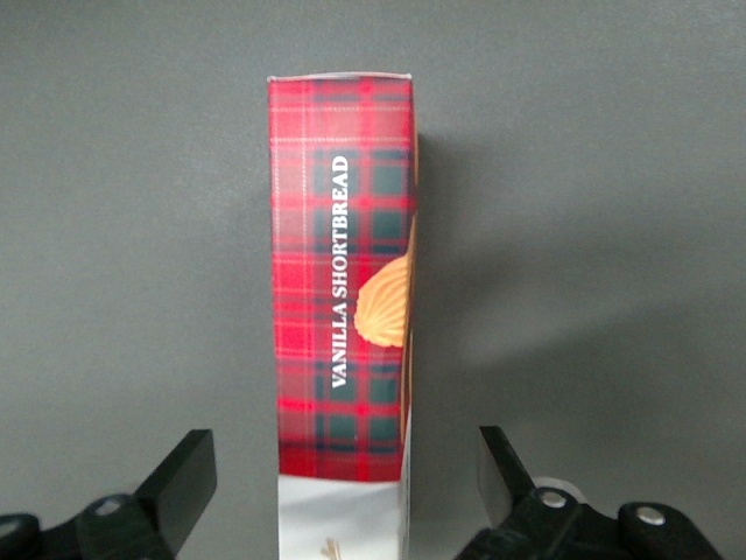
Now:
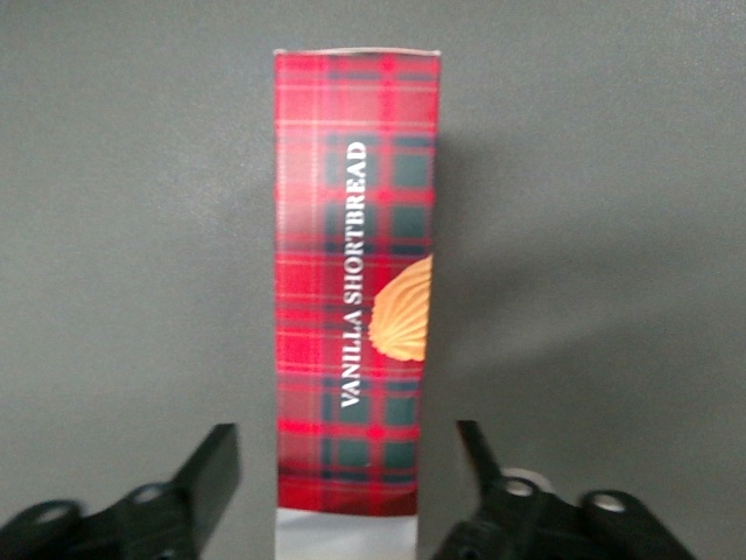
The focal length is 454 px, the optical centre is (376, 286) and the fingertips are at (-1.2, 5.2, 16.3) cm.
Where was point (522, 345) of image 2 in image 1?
[516, 335]
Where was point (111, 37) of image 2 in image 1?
[129, 55]
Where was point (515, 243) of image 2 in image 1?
[504, 237]
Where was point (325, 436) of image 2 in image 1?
[318, 412]
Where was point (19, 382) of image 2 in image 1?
[54, 369]
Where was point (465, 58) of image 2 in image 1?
[454, 66]
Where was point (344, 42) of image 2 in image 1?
[340, 55]
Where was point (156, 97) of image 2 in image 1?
[171, 108]
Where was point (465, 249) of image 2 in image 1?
[457, 244]
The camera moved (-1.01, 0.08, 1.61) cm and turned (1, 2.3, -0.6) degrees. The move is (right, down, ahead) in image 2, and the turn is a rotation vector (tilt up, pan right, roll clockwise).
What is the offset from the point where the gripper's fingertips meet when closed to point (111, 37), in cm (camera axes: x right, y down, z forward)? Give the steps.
In image 1: (129, 55)
Lens distortion: small
Corrected for the turn = (129, 55) rotated by (-1, -2.3, 0.6) degrees = (110, 57)
Disparity in y = 57 - 37 = 20 px
Pixels from centre = 57 - 286 = -229 px
Depth = (focal length × move down - pixels from centre × move ahead) / disparity = (454 × 0.08 - (-229) × 1.61) / 20 = (36.32 - (-368.69)) / 20 = 405.01 / 20 = 20.3 cm
Right of the camera ≈ -12.0 cm
Down from the camera ≈ -11.3 cm
From the fingertips = (right, down, depth) - fingertips = (-12.0, -11.3, 20.3) - (-1.2, 5.2, 16.3) = (-10.8, -16.5, 4.0) cm
Is that point where the fingertips would close? no
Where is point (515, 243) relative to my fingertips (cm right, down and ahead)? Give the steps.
In image 1: (504, 237)
Lens distortion: small
Corrected for the turn = (504, 237) rotated by (-1, -2.3, 0.6) degrees = (485, 247)
Disparity in x = 485 - 515 = -30 px
Pixels from centre = 485 - 376 = 109 px
Depth = (focal length × move right - pixels from centre × move ahead) / disparity = (454 × (-1.01) - 109 × 1.61) / (-30) = (-458.54 - 175.49) / (-30) = -634.03 / (-30) = 21.1 cm
Right of the camera = (x - centre x) × depth / focal length = (515 - 376) × 21.1 / 454 = 6.5 cm
Down from the camera = (y - centre y) × depth / focal length = (243 - 286) × 21.1 / 454 = -2.0 cm
From the fingertips = (right, down, depth) - fingertips = (6.5, -2.0, 21.1) - (-1.2, 5.2, 16.3) = (7.7, -7.2, 4.8) cm
Is that point where the fingertips would close? no
